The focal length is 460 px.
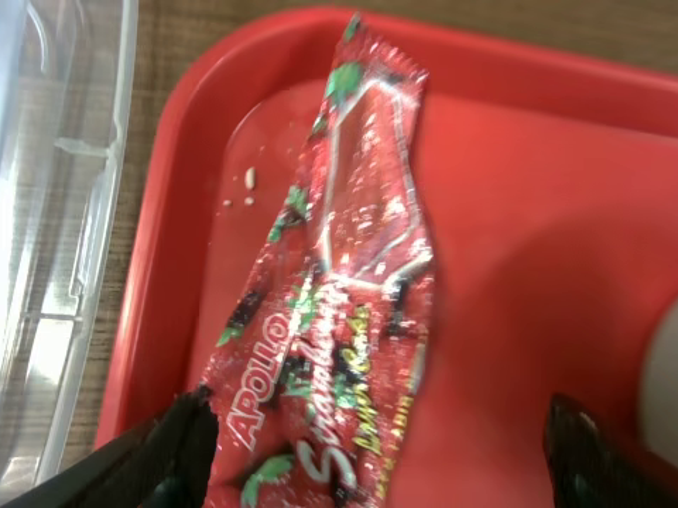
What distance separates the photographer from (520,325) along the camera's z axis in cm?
14.1

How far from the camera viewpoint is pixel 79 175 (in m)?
0.13

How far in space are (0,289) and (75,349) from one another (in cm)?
2.5

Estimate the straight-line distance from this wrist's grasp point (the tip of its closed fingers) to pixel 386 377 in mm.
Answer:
38

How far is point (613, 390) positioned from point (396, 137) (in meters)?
0.11

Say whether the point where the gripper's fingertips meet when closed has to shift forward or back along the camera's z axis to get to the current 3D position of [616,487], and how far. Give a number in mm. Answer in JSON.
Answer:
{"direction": "back", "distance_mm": 32}

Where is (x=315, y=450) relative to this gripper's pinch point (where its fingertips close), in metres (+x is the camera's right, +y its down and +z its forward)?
(-0.014, 0.021, 0.033)

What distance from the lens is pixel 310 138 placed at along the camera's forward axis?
0.14 meters

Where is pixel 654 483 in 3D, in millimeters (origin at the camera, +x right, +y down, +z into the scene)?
(41, 30, 55)

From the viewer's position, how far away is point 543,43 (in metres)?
0.16

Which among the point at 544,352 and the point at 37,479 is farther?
the point at 544,352

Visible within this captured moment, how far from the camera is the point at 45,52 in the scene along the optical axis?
0.14 m

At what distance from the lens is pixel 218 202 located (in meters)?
0.14

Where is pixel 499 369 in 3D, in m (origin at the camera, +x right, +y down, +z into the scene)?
(0.050, 0.036, 0.138)

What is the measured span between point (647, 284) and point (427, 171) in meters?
0.09

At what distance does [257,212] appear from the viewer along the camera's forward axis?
5.52 inches

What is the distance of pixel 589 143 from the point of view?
0.505 feet

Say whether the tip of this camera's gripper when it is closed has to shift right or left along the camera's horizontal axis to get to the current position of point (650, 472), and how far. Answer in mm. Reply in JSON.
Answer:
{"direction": "right", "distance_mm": 34}

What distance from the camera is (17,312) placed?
0.13 m

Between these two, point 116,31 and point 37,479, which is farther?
point 116,31

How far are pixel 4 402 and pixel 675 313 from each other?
18.6 cm

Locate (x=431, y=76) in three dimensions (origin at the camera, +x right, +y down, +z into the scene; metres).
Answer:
(0.031, -0.058, 0.148)

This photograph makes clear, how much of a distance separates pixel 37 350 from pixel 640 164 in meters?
0.20

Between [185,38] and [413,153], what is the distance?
3.17 inches
